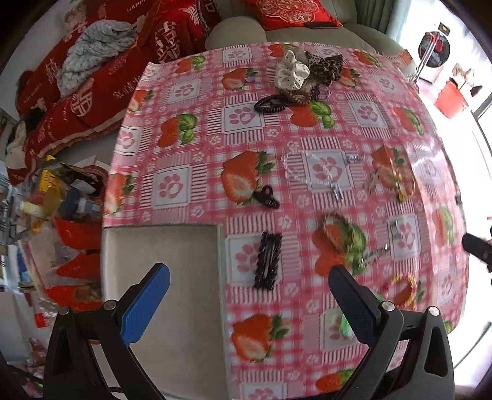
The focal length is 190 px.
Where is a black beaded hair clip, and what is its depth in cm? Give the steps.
Location: (269, 253)
Endpoints: (264, 289), (272, 233)
Apparent span = √((272 - 264)² + (289 - 233)²) = 57 px
Real span ≈ 7.6 cm
Depth = focal length · real span / apparent span = 190 · 7.6 / 57 = 25.3 cm
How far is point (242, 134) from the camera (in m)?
0.299
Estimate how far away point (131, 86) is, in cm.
72.9
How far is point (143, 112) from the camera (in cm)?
34.5
